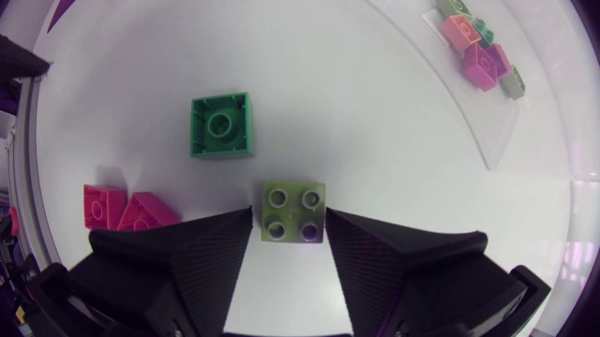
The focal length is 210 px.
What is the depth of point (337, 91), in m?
0.131
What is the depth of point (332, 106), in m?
0.129
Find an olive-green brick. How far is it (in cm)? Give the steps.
Pixel: (292, 212)
Opposite edges: (261, 210), (325, 213)
Apparent span = √((325 - 261)² + (213 - 210)²) = 64 px
Actual span ≈ 3.1 cm
Distance = focal length · actual span / apparent span = 210 · 3.1 / 64 = 10.2 cm
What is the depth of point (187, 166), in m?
0.122
